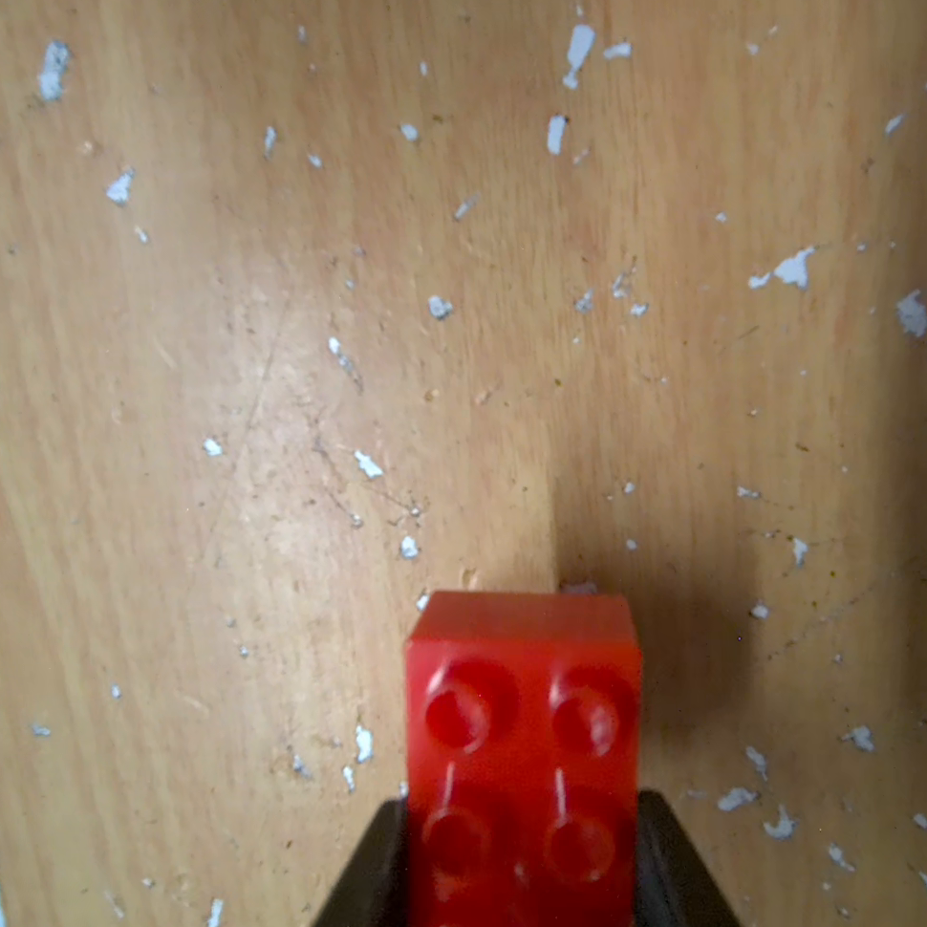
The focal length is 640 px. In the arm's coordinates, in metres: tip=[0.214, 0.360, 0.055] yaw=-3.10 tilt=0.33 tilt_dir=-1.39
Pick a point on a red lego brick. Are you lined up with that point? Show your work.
Red lego brick: pixel (523, 793)
Spot straight below the gripper: (507, 832)
Error right in the picture ≈ 0.003 m
Error up in the picture ≈ 0.015 m
Picture right, in the arm's axes = (cos(yaw), sin(yaw)) = (cos(-3.10), sin(-3.10)) = (-0.999, -0.042)
Picture up, in the arm's axes = (-sin(yaw), cos(yaw)) = (0.042, -0.999)
Move = error right × picture right + error up × picture up = 0.003 × (-0.999, -0.042) + 0.015 × (0.042, -0.999) = (-0.002, -0.015) m
New position = tip + move = (0.214, 0.360) + (-0.002, -0.015) = (0.212, 0.345) m
Length of the move = √((-0.002)² + (-0.015)²) = 0.015 m
Lined up (within 0.02 m)? 0.015 < 0.02, so yes
